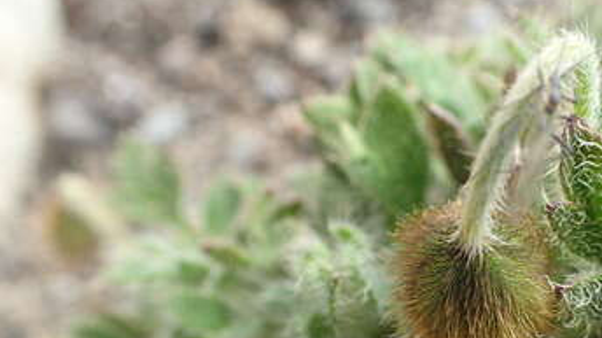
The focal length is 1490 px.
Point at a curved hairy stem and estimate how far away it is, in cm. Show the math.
Pixel: (525, 119)
Opposite edges: (459, 239), (587, 37)
Apparent size = √((587 - 459)² + (239 - 37)²) = 239 px
Physical size ≈ 1.8 cm
Distance = focal length · physical size / apparent size = 1490 · 1.8 / 239 = 11.2 cm
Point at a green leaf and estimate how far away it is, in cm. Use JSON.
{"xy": [595, 195], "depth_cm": 11.9}
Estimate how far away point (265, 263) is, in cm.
15.4
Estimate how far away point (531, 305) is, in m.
0.12
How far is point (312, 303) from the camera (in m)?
0.14
